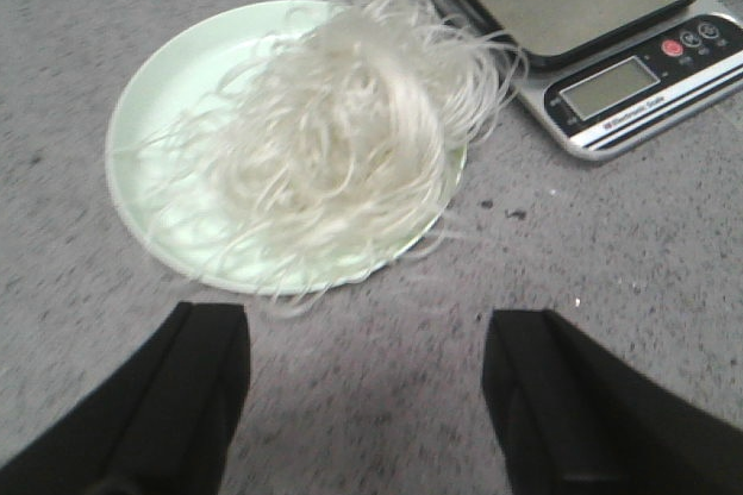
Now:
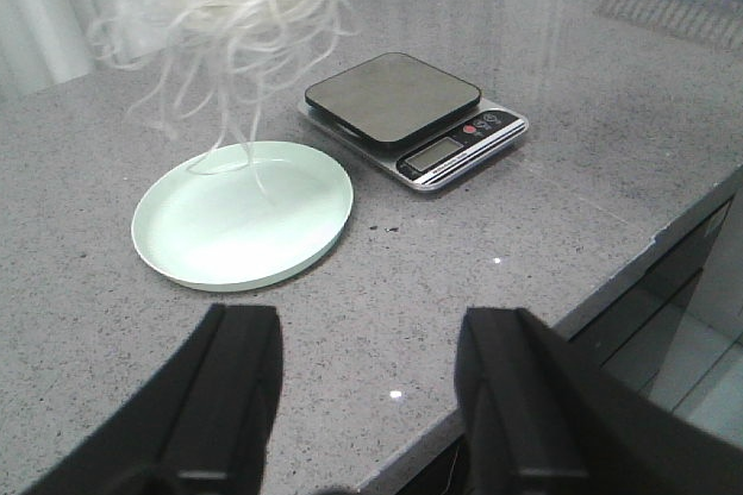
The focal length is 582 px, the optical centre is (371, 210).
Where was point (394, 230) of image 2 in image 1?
[520, 216]
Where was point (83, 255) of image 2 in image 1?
[37, 158]
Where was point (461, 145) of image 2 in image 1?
[656, 79]
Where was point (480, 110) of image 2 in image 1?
[694, 11]
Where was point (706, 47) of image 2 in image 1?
out of view
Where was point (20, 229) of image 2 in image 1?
out of view
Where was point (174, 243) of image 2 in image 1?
[174, 171]
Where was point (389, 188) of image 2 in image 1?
[521, 131]
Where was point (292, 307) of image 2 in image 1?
[344, 336]
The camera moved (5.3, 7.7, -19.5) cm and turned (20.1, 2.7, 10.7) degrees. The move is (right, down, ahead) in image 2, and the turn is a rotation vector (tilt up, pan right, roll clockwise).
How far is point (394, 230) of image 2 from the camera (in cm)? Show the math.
Match in image 1: (520, 216)
Lens distortion: small
With the camera's turn undone = (520, 216) rotated by (-20.1, -2.7, -10.7) degrees = (517, 400)
Disparity in y = 400 - 230 = 170 px
Pixels from centre = 400 - 210 = 190 px
Depth = (focal length * move down - pixels from centre * move ahead) / disparity = (582 * 7.7 - 190 * (-19.5)) / 170 = (4481.4 - (-3705)) / 170 = 8186.4 / 170 = 48.2 cm
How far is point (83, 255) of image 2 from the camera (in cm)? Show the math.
Match in image 1: (37, 158)
Lens distortion: small
With the camera's turn undone = (37, 158) rotated by (-20.1, -2.7, -10.7) degrees = (-3, 439)
Disparity in y = 439 - 255 = 184 px
Pixels from centre = 439 - 210 = 229 px
Depth = (focal length * move down - pixels from centre * move ahead) / disparity = (582 * 7.7 - 229 * (-19.5)) / 184 = (4481.4 - (-4465.5)) / 184 = 8946.9 / 184 = 48.6 cm
